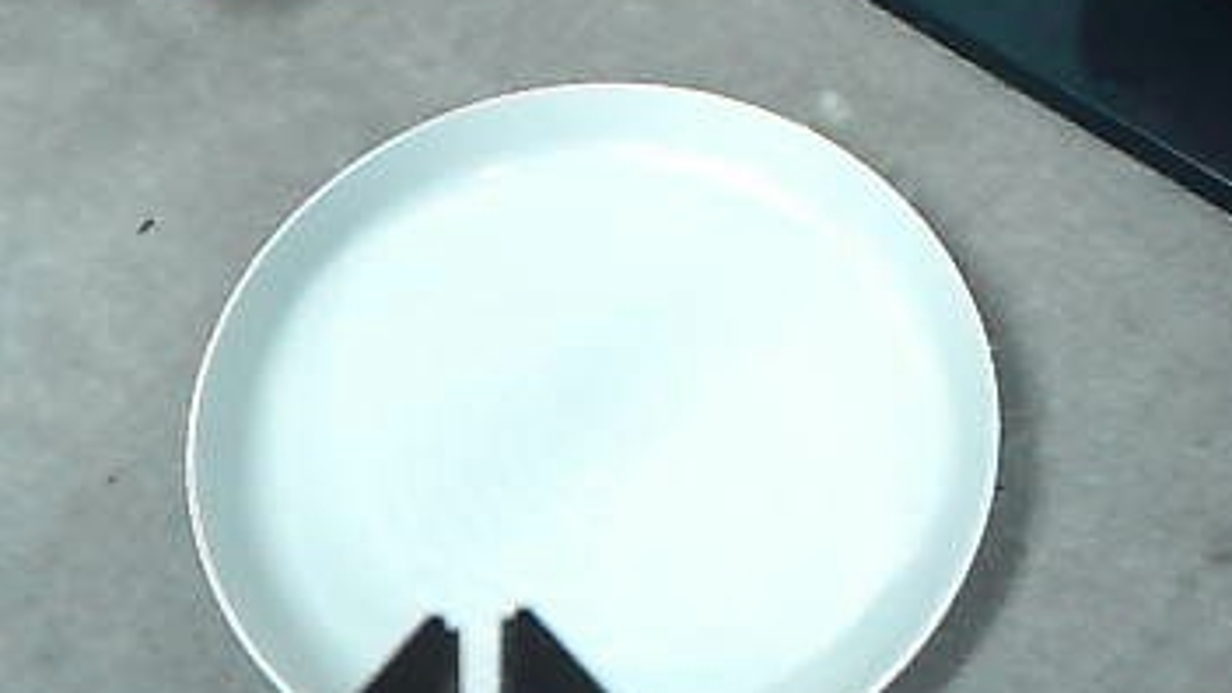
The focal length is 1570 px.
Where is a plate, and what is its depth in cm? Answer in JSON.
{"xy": [621, 362], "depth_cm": 38.2}
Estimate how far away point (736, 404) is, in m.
0.372
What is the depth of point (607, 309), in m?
0.391
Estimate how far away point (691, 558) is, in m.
0.354
